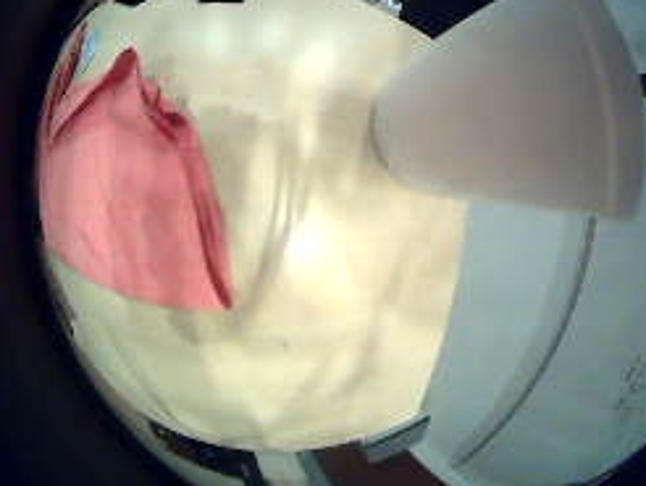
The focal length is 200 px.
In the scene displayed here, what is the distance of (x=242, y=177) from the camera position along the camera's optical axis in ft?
0.566

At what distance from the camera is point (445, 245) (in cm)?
25.1

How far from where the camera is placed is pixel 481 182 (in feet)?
0.303

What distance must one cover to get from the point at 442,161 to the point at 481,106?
1.97 inches

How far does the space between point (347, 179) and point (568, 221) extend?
0.663 metres

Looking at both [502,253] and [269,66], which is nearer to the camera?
[269,66]

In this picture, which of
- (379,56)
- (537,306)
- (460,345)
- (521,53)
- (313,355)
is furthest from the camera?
(460,345)

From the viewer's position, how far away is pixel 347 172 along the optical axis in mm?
190

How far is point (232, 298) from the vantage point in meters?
0.191

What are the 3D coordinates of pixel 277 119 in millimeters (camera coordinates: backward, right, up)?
(-161, -49, 107)

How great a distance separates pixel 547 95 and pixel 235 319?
29.3 centimetres

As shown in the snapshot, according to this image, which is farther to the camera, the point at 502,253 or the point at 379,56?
the point at 502,253

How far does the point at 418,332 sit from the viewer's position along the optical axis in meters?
0.288

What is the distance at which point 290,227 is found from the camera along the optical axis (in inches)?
7.70

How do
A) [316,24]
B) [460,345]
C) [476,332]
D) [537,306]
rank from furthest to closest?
[460,345] → [476,332] → [537,306] → [316,24]

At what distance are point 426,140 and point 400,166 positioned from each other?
51 millimetres

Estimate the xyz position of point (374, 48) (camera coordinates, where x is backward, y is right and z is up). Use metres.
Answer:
(-0.147, 0.042, 0.216)

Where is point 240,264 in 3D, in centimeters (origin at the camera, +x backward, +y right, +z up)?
(-19.6, -7.9, -2.2)

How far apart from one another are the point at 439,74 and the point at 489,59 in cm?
3.8

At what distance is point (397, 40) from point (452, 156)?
0.649 feet

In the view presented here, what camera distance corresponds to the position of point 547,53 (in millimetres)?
16

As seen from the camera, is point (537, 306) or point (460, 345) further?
point (460, 345)

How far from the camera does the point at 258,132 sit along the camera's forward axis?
162mm
